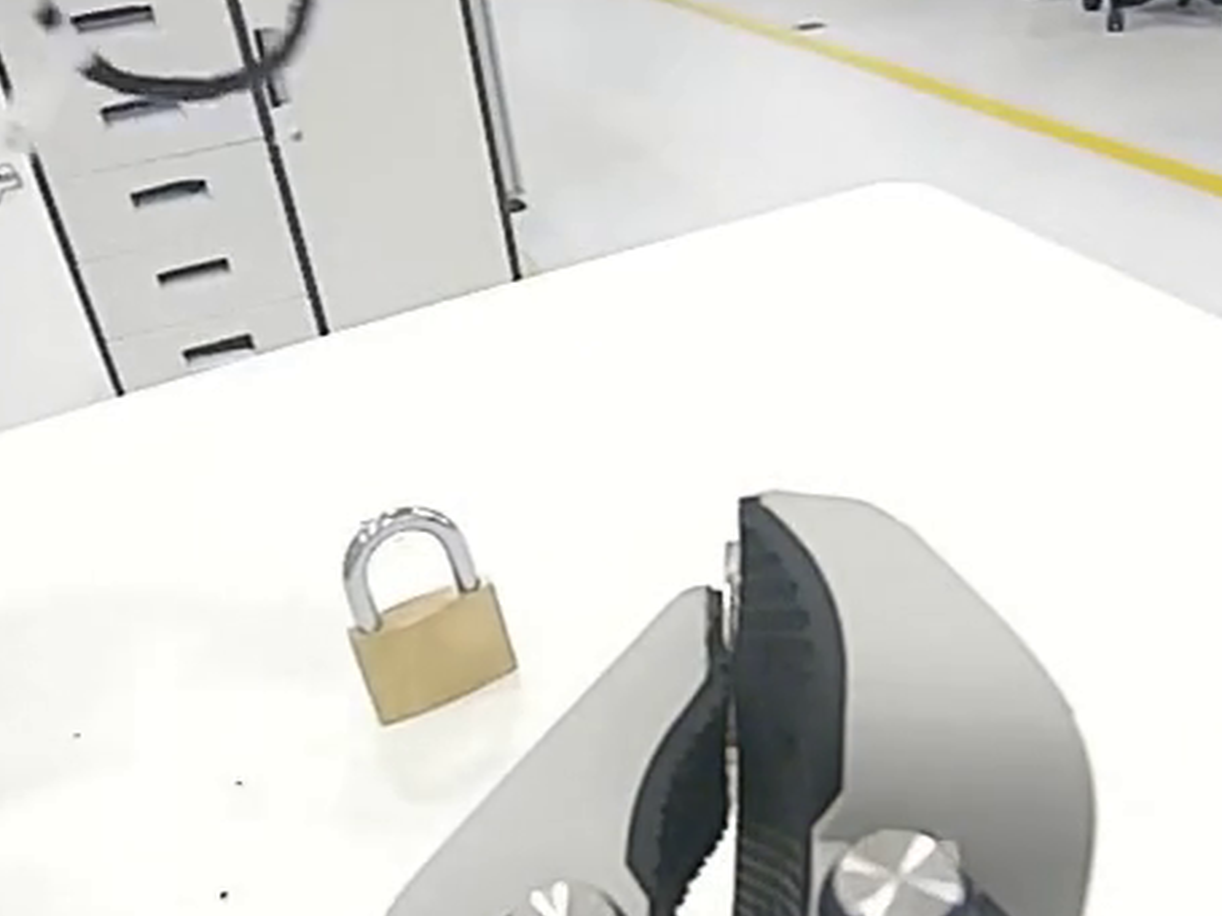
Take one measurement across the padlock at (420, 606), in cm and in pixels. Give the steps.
True size ≈ 4.1 cm
Endpoints: (351, 633), (481, 583)
Size in pixels = √((481 - 351)² + (633 - 583)²) = 139 px
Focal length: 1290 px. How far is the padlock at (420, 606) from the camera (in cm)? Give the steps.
Distance from the camera = focal length × true size / size in pixels = 1290 × 4.1 / 139 = 38.1 cm
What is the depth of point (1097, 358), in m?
0.513
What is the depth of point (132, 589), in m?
0.481
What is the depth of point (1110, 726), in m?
0.334
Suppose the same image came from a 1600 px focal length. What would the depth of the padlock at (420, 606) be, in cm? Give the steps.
Distance from the camera = focal length × true size / size in pixels = 1600 × 4.1 / 139 = 47.2 cm
